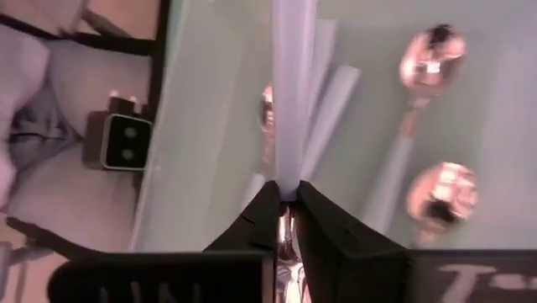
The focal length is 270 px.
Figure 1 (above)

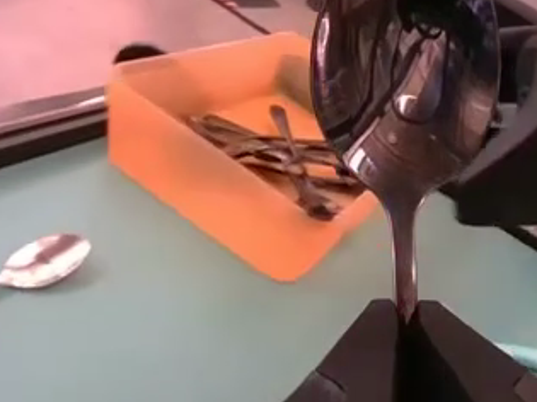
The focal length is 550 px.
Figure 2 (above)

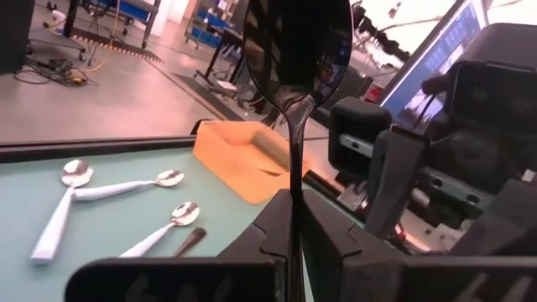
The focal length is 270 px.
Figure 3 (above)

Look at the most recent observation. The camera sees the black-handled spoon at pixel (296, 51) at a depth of 11 centimetres.
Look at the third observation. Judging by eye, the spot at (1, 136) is 146 centimetres from the camera.
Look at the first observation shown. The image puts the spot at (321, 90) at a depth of 19 centimetres.
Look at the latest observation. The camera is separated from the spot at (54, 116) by 183 centimetres.
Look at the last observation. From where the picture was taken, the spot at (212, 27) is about 471 centimetres away.
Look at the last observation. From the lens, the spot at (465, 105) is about 16 centimetres away.
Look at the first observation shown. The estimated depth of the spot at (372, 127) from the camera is 18 centimetres.
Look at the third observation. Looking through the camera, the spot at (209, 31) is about 477 centimetres away.
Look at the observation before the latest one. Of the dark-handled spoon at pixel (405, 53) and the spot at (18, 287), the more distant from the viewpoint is the spot at (18, 287).
